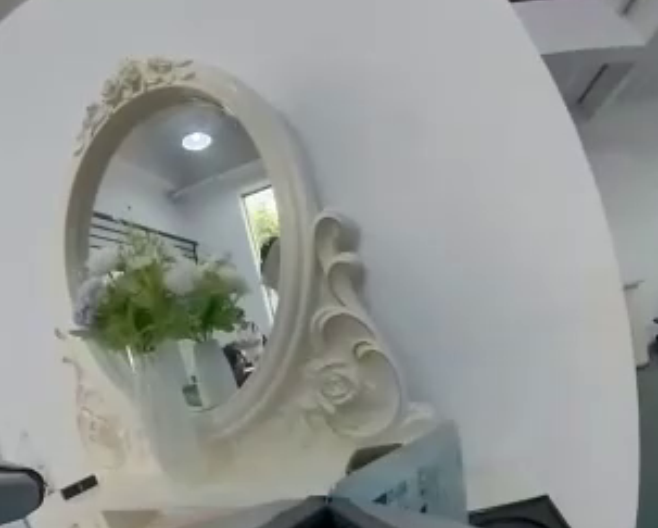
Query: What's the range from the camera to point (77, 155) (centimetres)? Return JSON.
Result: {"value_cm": 57.0}
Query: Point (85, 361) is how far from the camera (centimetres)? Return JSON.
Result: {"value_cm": 52.7}
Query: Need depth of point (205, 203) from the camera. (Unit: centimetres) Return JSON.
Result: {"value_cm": 55.2}
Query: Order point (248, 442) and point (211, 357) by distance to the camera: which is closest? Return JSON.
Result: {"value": "point (248, 442)"}
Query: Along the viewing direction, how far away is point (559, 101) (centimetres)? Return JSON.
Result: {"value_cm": 43.3}
